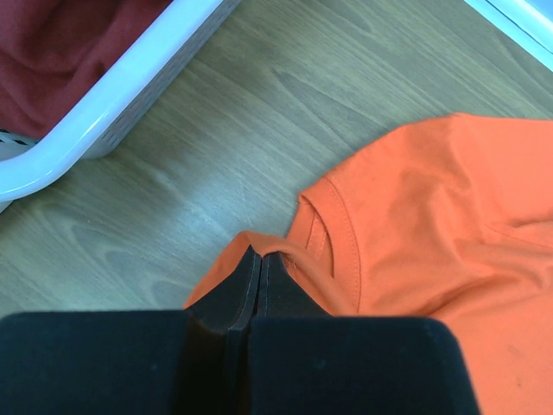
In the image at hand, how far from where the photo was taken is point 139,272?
0.712 ft

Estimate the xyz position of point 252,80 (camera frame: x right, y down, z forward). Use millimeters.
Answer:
(-18, -92, 238)

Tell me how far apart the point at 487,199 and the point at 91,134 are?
25.3 centimetres

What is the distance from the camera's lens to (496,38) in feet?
0.866

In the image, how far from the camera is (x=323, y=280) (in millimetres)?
212

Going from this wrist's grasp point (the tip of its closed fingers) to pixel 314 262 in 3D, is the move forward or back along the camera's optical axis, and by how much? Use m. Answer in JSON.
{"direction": "forward", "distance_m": 0.070}

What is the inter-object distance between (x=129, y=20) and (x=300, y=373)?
163 millimetres

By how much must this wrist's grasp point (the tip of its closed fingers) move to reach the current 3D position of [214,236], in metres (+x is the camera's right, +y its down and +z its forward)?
(-0.036, -0.002, 0.076)

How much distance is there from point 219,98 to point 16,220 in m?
0.152

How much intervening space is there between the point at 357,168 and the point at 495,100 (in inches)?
5.04

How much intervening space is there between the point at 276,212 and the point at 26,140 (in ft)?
0.478

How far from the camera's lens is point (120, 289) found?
0.705 ft

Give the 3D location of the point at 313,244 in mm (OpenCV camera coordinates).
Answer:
(23, 22, 227)

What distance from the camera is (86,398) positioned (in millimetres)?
29

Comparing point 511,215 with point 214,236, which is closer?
point 214,236

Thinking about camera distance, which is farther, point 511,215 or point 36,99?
point 511,215

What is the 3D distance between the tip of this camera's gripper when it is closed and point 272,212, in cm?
8.4

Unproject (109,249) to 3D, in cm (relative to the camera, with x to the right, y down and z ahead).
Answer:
(-10.9, 2.4, 21.6)

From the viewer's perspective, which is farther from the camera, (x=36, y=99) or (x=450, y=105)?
(x=450, y=105)

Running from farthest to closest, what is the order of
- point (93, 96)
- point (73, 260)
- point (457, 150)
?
point (457, 150), point (73, 260), point (93, 96)

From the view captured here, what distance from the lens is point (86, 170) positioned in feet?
0.720

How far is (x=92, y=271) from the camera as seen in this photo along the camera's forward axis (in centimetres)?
21.4

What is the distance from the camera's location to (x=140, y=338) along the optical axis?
32 millimetres

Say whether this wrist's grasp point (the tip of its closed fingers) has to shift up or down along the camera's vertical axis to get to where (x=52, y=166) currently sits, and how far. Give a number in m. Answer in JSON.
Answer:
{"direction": "up", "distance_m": 0.035}

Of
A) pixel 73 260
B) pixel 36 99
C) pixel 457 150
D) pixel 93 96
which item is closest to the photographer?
pixel 93 96

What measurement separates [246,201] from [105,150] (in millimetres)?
92

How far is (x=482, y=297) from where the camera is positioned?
0.774 ft
